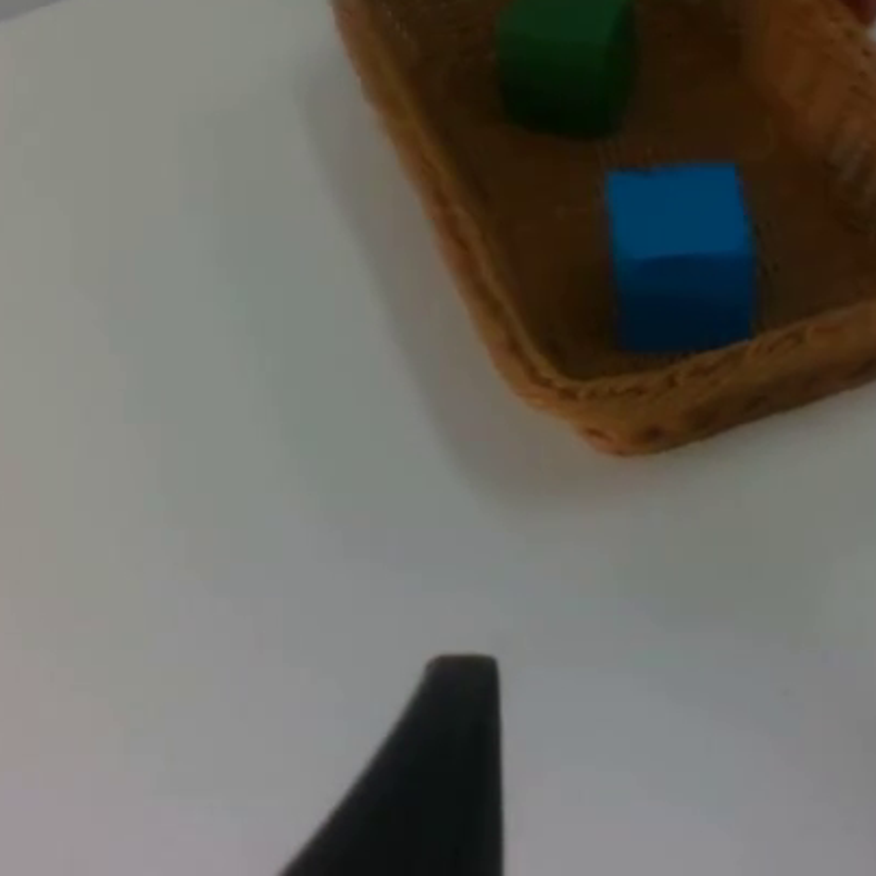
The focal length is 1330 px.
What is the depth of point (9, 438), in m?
0.523
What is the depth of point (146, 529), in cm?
48.9
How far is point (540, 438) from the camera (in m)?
0.503
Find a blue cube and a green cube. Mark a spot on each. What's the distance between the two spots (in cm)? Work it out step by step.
Blue cube: at (683, 244), depth ~ 47.6 cm
Green cube: at (566, 29), depth ~ 56.0 cm
Difference in the image plane ~ 10.6 cm
Depth difference = 56.0 - 47.6 = 8.4 cm
Distance = sqrt(difference in the image plane**2 + depth difference**2) = sqrt(10.6**2 + 8.4**2) = 13.5 cm
